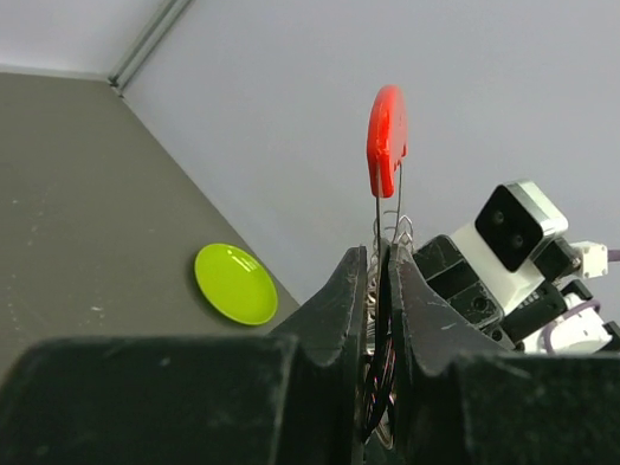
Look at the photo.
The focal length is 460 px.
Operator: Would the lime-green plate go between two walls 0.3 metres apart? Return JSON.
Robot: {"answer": true}
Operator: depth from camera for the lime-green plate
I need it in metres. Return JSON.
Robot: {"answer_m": 0.736}
